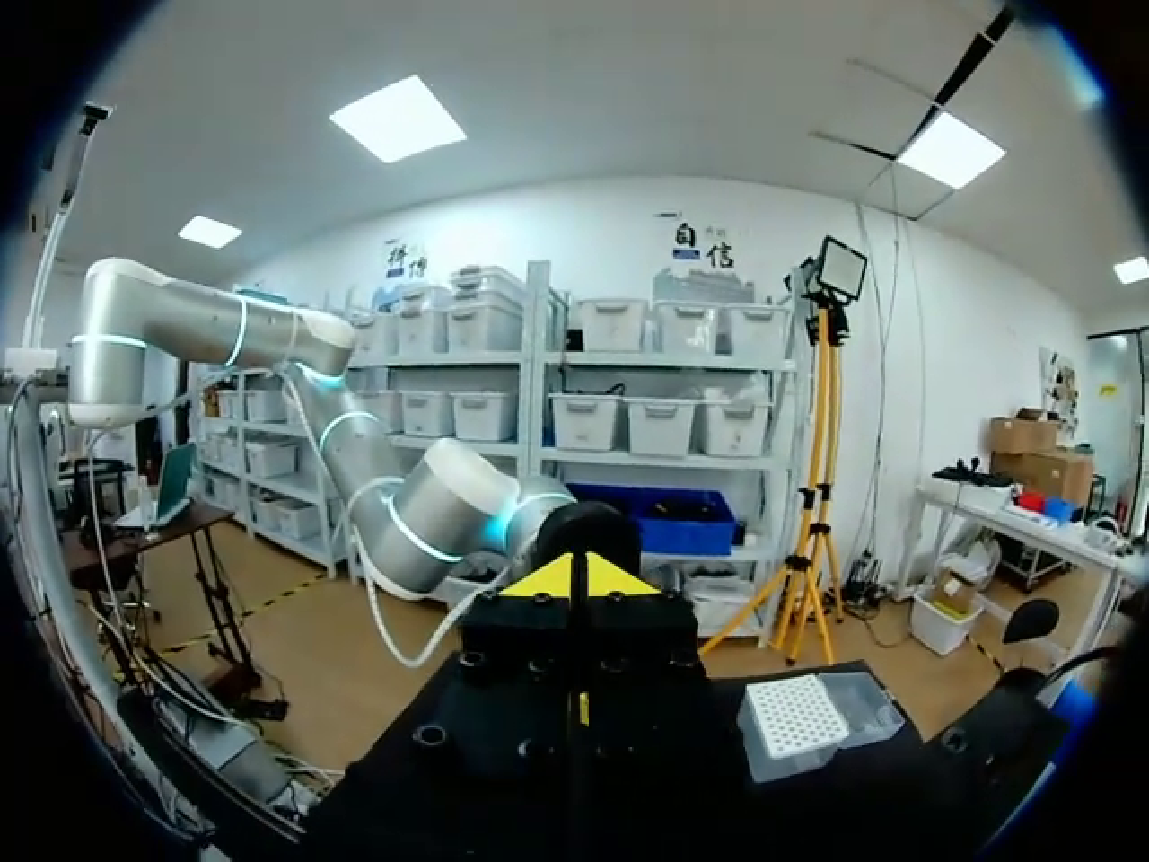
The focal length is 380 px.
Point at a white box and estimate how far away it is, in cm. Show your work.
Pixel: (485, 413)
Opposite edges: (484, 392), (484, 440)
Size in the image = 440 - 392 = 48 px
Actual size: about 23.1 cm
Distance from the camera = focal length * actual size / size in the image = 380 * 23.1 / 48 = 182.9 cm
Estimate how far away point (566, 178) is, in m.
2.14
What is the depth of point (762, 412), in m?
1.41
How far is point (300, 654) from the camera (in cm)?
112.0
